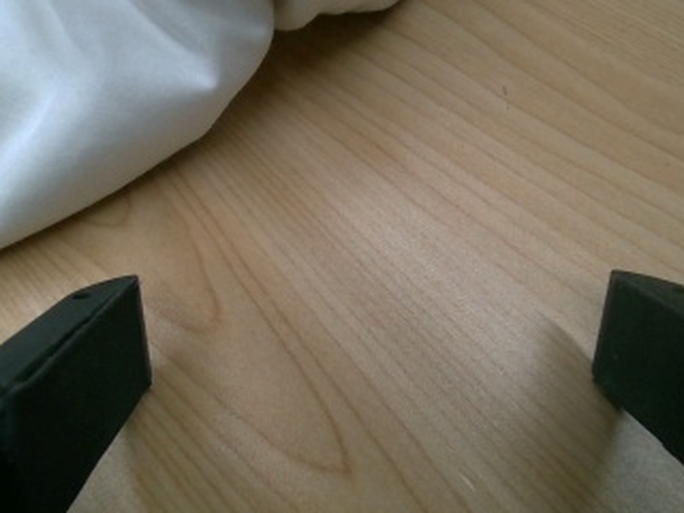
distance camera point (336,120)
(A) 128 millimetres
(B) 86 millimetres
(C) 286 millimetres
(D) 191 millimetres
(A) 128 millimetres
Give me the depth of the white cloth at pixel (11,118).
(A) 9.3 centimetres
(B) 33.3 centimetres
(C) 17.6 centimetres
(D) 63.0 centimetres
(A) 9.3 centimetres
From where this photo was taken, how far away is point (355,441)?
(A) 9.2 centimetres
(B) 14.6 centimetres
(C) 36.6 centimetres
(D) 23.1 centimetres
(A) 9.2 centimetres
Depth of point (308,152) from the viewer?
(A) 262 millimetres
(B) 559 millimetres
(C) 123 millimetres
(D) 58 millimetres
(C) 123 millimetres
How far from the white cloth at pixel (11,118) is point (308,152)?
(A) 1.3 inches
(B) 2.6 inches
(B) 2.6 inches
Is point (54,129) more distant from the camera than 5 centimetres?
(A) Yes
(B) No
(A) Yes
